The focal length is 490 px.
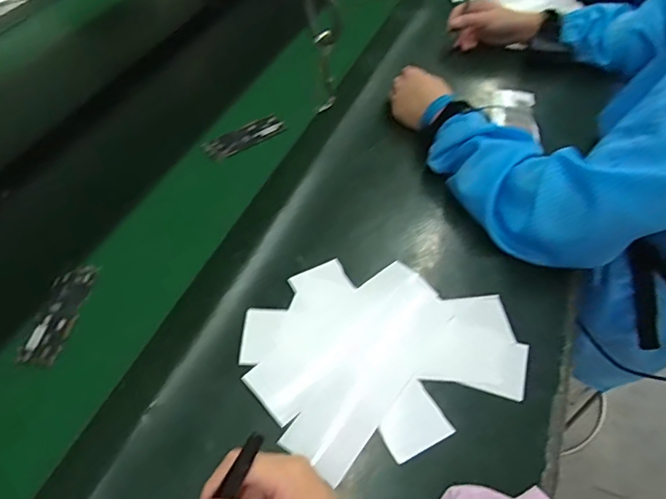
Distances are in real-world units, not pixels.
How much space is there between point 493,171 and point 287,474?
1.334 feet

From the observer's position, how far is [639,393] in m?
1.03

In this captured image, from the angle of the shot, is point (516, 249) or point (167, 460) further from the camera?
point (516, 249)

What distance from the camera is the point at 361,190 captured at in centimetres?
62.9

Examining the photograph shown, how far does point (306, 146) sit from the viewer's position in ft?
2.18

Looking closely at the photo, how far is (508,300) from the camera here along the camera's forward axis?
533 millimetres

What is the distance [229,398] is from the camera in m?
0.45

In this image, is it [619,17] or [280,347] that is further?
[619,17]

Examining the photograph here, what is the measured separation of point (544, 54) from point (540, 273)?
427 millimetres

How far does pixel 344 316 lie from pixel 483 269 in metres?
0.17

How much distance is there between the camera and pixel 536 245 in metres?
0.55

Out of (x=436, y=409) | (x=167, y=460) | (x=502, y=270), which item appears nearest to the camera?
(x=167, y=460)

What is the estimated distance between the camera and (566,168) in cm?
51.4

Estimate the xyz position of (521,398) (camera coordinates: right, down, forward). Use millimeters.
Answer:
(174, 139, 470)

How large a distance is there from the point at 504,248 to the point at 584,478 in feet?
2.55

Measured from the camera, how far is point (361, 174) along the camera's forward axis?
2.104 ft

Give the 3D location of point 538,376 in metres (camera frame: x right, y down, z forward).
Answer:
(0.196, 0.121, 0.485)

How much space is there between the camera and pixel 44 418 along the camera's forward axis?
43.8cm

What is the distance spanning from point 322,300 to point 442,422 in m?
0.17

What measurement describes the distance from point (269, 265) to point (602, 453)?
0.92m

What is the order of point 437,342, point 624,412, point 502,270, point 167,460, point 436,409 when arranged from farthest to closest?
1. point 624,412
2. point 502,270
3. point 437,342
4. point 436,409
5. point 167,460

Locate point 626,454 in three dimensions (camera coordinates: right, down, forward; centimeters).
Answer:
(59.9, 41.9, 104.8)

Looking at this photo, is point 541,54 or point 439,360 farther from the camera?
point 541,54
